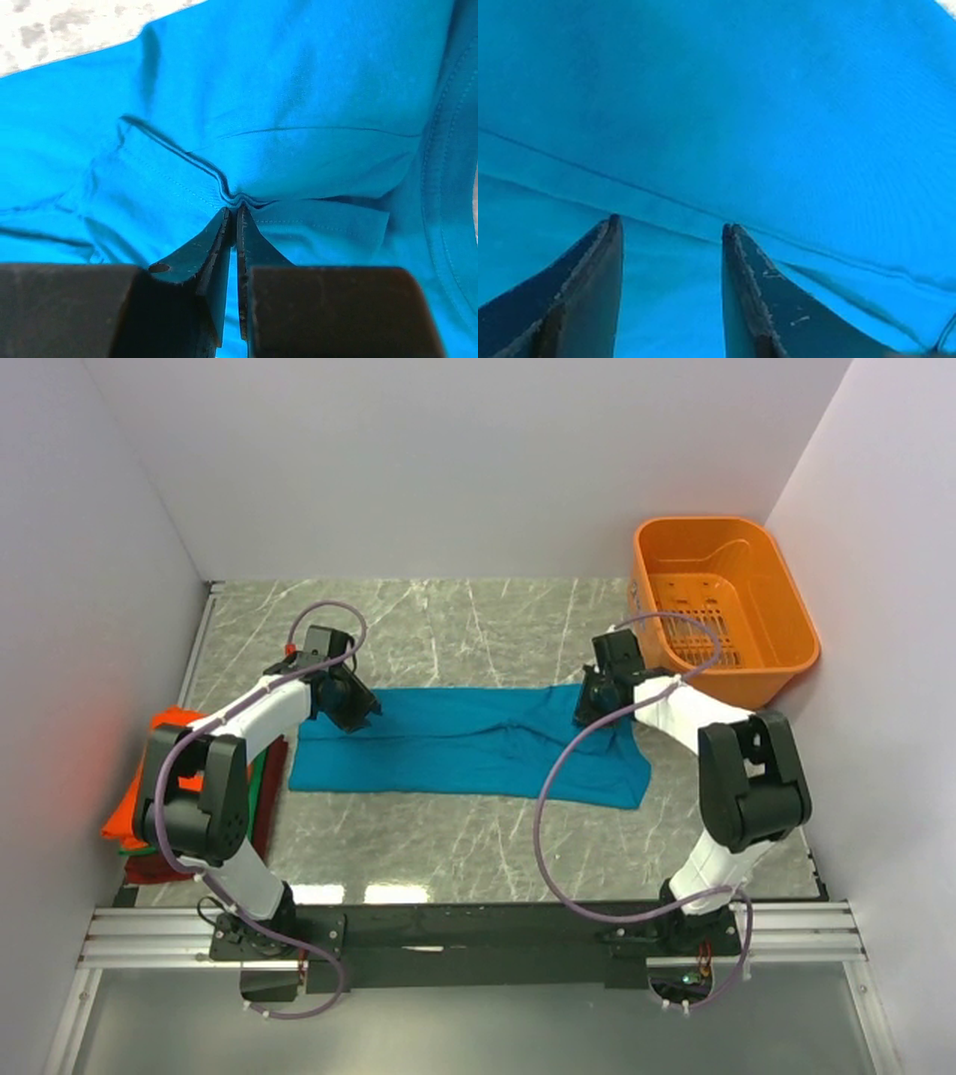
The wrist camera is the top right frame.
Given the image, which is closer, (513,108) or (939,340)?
(513,108)

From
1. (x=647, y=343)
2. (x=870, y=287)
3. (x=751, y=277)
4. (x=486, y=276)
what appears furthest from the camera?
(x=870, y=287)

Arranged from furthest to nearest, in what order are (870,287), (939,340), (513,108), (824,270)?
(939,340) > (870,287) > (824,270) > (513,108)

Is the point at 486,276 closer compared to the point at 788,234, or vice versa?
the point at 486,276

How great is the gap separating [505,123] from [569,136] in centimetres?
1.9

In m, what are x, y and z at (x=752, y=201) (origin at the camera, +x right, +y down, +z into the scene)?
(0.013, 0.008, 0.225)

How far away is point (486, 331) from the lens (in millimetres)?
80

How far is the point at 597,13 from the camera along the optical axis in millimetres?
163

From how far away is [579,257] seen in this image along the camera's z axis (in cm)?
11.5

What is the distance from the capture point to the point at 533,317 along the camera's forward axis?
86 mm

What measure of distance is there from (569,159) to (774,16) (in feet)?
0.25

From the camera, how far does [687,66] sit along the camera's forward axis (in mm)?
184

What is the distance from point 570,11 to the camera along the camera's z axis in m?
0.16

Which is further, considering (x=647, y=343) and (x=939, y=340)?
(x=939, y=340)

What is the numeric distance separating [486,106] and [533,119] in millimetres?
13

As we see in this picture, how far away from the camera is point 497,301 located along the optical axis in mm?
93

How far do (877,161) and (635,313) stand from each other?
0.368 feet

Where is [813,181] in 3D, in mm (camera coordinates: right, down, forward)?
(37, 1, 235)

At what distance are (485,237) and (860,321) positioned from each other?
18.1 cm

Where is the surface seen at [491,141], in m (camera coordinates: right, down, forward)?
(-0.063, -0.011, 0.168)

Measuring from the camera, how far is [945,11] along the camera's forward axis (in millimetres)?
218

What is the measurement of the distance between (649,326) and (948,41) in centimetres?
15.6

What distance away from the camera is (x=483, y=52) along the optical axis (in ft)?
0.51
